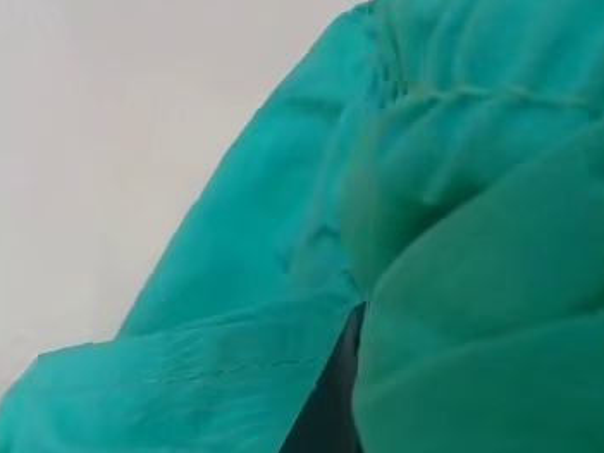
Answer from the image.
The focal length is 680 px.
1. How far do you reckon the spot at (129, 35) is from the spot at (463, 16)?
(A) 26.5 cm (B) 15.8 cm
(A)
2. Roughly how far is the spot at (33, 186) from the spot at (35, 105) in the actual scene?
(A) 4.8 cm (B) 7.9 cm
(A)
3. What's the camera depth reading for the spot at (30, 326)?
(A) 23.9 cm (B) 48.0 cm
(A)
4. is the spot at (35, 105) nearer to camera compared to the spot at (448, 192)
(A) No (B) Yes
(A)
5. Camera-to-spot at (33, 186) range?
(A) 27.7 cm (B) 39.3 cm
(A)
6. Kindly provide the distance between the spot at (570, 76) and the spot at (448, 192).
1.6 cm
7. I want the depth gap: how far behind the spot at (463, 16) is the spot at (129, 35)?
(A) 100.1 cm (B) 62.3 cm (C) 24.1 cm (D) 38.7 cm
(C)
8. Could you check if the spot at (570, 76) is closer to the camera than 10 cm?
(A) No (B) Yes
(B)
